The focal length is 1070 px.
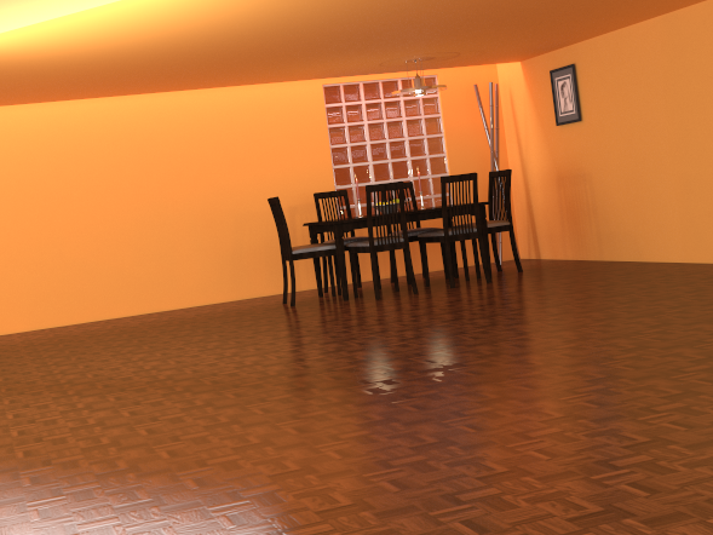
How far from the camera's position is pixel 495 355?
4.55 metres

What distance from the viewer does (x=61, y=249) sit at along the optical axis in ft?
27.4

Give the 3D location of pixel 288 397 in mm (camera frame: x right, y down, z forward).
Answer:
(-260, 494, 4118)

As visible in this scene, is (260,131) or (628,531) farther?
(260,131)

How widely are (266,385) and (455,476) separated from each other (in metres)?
1.81

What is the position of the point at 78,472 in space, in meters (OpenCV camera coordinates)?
(-0.84, 0.62, 3.26)

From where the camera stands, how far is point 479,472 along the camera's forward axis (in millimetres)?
2759

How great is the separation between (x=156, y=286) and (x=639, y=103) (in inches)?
156

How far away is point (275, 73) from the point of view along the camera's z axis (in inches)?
310

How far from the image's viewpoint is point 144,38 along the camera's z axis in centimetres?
566

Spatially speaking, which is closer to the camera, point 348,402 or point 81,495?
point 81,495

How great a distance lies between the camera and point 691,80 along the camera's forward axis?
7212 mm

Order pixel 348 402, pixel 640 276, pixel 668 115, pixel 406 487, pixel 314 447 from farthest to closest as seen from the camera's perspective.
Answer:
pixel 668 115
pixel 640 276
pixel 348 402
pixel 314 447
pixel 406 487

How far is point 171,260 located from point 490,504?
6.45 metres

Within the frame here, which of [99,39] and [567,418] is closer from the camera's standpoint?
[567,418]

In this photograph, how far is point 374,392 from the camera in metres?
4.02

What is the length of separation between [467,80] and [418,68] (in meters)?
0.93

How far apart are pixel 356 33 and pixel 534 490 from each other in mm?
4370

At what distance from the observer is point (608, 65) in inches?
317

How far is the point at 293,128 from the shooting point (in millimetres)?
8987

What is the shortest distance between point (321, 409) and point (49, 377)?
2.23m

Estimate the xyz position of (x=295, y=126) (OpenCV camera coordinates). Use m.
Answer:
(-0.51, -1.19, 8.99)

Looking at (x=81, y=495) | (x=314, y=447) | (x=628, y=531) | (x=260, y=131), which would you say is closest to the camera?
(x=628, y=531)
